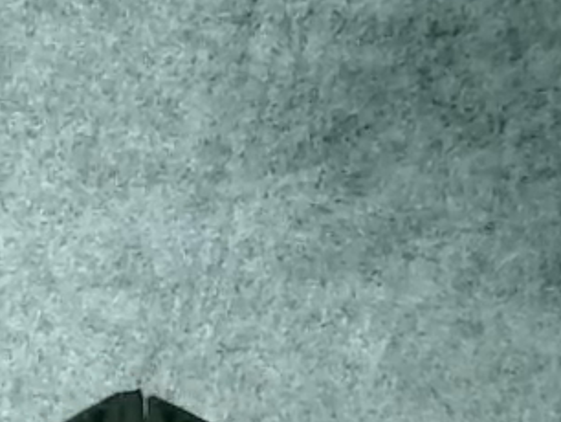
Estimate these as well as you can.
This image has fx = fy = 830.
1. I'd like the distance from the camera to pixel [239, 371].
0.205 m.
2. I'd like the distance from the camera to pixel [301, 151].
0.196 m.
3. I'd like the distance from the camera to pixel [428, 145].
0.197 m.
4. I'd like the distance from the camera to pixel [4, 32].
0.188 m.
